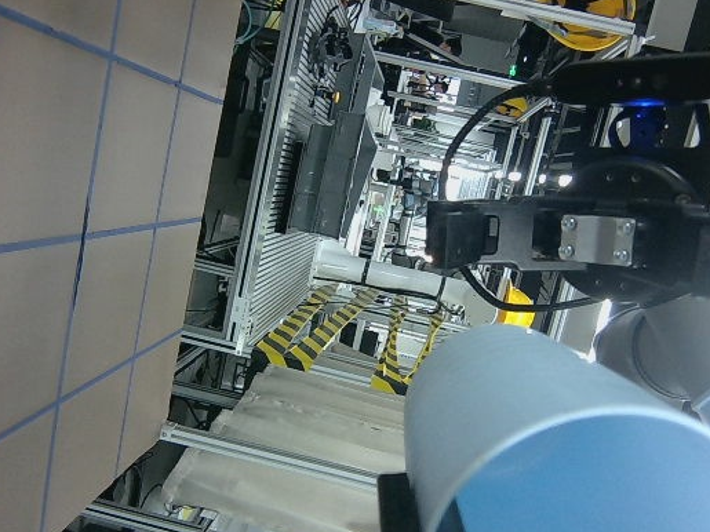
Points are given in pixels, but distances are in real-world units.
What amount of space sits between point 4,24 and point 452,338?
0.63 metres

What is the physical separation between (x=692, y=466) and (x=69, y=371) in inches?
36.12

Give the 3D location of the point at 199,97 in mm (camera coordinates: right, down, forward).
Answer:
(-281, -305, 1169)

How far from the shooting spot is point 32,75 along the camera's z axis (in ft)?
2.27

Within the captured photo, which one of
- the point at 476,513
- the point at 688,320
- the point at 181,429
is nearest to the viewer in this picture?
the point at 476,513

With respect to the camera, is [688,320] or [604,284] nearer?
[604,284]

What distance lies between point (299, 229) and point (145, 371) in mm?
1007

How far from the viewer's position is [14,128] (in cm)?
68.3

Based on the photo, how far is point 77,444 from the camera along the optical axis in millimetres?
1001

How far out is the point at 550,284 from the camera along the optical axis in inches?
16.12

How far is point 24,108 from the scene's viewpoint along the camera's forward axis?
69.0 cm

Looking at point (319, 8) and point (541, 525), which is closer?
point (541, 525)

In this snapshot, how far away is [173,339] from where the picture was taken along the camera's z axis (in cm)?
133.6

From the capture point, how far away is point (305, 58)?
197.7cm

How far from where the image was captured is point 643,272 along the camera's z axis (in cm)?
27.2

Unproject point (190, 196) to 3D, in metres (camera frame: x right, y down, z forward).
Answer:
(-0.317, -0.134, 1.246)

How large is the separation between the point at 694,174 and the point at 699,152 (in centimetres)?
1.1

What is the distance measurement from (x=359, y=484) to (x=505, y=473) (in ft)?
3.99

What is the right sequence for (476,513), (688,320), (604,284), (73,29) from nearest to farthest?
(476,513) < (604,284) < (688,320) < (73,29)

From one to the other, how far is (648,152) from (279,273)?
2055 millimetres

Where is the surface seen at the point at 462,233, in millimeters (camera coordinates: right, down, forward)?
(48, -14, 285)

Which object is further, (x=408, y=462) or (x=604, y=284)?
(x=604, y=284)

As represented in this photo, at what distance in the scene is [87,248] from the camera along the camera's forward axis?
893 mm
